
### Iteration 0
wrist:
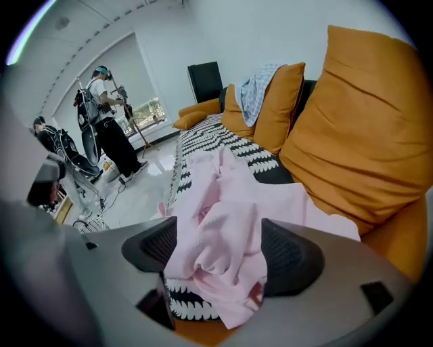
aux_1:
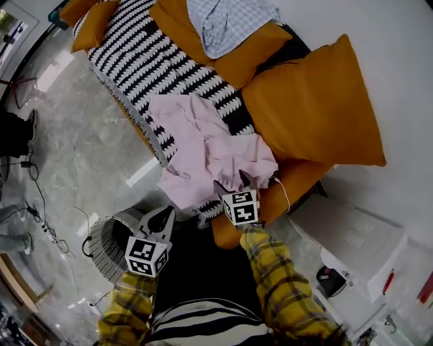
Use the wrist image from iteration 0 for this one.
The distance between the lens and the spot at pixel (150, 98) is 1594mm.
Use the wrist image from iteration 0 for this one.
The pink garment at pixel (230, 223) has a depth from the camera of 139mm.

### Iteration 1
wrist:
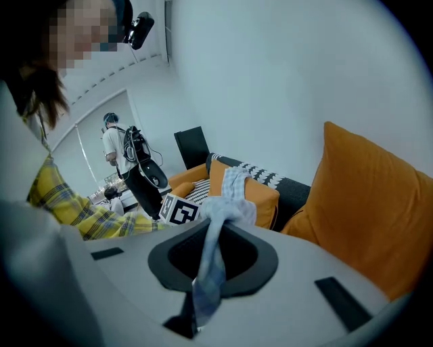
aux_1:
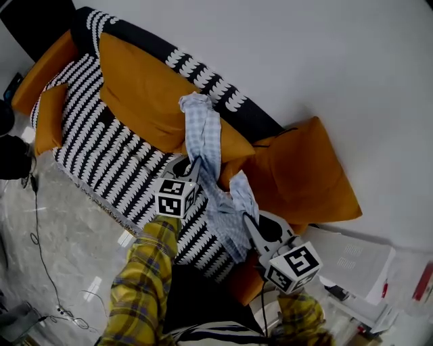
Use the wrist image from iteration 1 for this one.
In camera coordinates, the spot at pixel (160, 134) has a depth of 1750mm.
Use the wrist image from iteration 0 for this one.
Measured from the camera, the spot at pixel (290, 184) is 195mm away.
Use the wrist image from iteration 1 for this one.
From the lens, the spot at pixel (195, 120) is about 1483mm away.
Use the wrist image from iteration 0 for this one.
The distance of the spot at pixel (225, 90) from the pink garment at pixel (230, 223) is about 1310mm.
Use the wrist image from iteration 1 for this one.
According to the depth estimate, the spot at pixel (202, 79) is 675mm from the camera.
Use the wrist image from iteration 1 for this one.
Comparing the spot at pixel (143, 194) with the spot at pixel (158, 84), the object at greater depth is the spot at pixel (158, 84).
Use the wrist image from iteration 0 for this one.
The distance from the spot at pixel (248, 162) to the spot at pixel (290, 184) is 188mm.
